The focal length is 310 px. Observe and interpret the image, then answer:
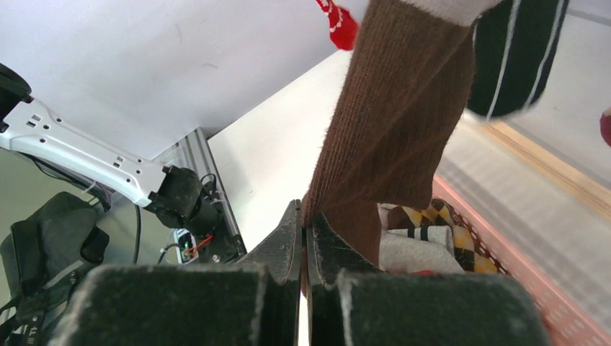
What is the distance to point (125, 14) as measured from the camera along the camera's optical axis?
0.595m

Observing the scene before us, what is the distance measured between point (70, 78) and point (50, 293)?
44.5cm

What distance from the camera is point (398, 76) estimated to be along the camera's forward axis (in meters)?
0.110

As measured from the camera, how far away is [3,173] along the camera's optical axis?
0.704m

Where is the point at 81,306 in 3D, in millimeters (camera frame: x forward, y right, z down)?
(31, -23, 13)

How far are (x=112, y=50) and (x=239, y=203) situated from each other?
406 millimetres

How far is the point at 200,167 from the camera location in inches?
28.02

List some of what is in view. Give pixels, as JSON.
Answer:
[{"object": "black striped sock", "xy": [515, 58]}]

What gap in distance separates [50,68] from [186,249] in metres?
0.445

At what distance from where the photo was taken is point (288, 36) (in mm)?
752

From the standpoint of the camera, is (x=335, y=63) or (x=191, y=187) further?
(x=335, y=63)

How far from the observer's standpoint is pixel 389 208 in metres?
0.405

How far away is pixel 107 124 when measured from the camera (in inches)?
28.08

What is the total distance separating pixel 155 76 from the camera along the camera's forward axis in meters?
0.689

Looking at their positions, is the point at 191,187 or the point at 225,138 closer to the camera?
the point at 191,187

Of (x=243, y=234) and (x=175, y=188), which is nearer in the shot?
(x=175, y=188)

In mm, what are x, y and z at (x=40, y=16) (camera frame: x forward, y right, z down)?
(548, -476, -279)

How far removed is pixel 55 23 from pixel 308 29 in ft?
1.677
